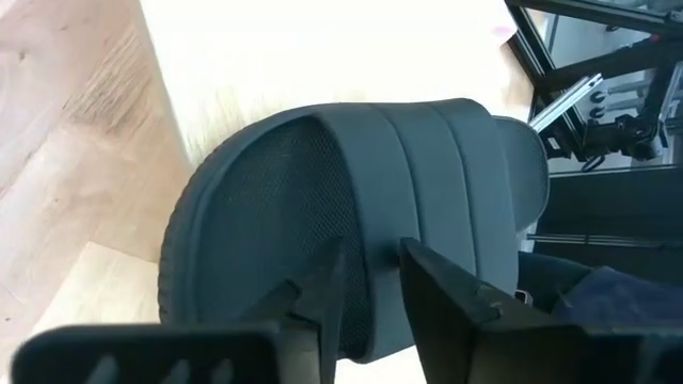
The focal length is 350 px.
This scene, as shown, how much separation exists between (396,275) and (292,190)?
45mm

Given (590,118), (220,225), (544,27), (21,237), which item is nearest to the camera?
(220,225)

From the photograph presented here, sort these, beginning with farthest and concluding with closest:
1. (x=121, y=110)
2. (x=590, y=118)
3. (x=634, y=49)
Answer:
(x=590, y=118) > (x=634, y=49) > (x=121, y=110)

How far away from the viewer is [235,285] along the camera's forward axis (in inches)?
4.30

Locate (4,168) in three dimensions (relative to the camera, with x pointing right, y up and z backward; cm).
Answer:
(-19.4, 1.6, -19.5)

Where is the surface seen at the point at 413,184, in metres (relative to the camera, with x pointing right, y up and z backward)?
(0.024, 0.004, -0.122)

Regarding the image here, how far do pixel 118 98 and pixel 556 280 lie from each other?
90.3 cm

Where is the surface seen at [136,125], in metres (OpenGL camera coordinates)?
(-0.144, 0.049, -0.238)

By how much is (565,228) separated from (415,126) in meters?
2.938

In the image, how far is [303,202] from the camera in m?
0.115

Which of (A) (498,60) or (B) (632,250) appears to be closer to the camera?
(A) (498,60)

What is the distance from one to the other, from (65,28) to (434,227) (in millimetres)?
253

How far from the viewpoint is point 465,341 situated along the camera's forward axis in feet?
0.207

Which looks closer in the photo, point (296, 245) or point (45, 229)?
point (296, 245)

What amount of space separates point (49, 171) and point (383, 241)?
8.51 inches

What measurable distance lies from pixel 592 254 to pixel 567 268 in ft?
6.430

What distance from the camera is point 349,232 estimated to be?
112mm

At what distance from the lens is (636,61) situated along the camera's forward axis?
0.568 meters

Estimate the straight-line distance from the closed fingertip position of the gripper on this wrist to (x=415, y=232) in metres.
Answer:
0.019

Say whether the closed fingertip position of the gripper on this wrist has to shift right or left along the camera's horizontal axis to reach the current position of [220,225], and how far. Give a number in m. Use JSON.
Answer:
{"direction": "left", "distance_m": 0.049}

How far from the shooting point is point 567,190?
8.796 ft

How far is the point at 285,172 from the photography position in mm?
115

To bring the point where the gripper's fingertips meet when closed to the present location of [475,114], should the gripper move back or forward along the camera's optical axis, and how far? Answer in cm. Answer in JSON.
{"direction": "forward", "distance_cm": 3.2}

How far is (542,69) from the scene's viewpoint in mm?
663

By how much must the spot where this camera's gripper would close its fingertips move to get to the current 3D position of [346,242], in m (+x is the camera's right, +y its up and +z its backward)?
(-0.009, 0.004, -0.003)

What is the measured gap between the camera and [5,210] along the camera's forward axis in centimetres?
19.5

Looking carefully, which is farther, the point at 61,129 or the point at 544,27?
the point at 544,27
